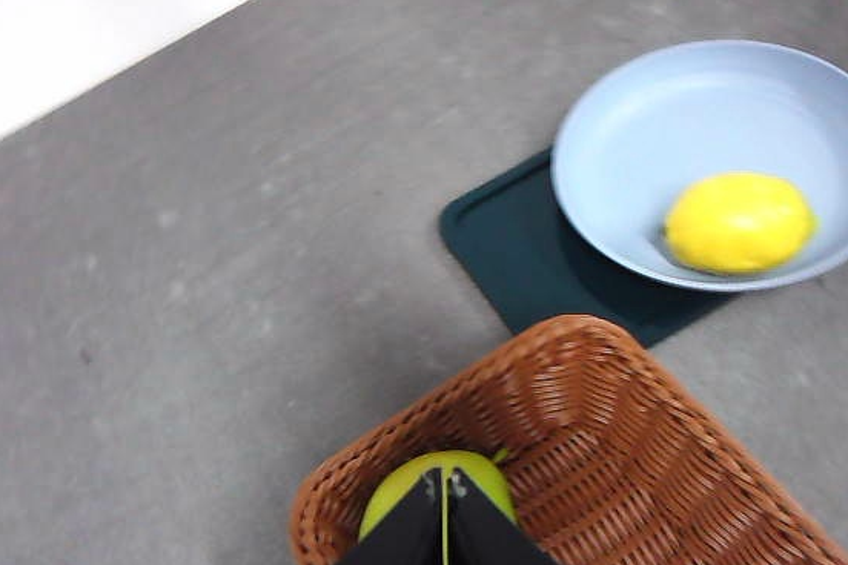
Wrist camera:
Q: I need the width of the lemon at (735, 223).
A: 5.7 centimetres
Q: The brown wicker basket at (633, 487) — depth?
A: 37.1 centimetres
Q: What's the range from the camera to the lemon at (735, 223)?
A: 38.8 centimetres
